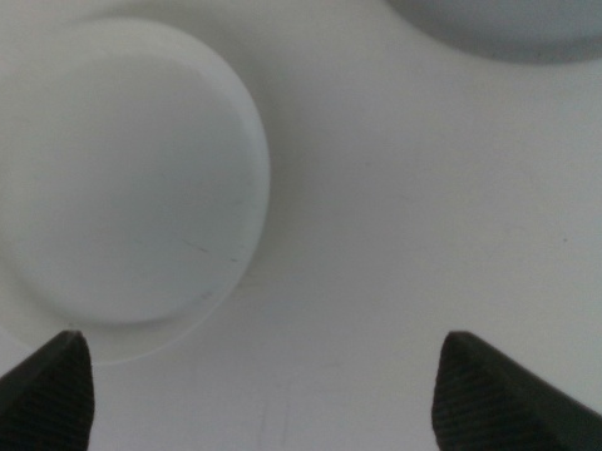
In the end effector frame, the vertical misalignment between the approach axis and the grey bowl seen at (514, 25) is three inches up.
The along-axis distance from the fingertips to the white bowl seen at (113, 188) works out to eight inches.
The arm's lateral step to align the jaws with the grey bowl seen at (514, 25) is five inches right.
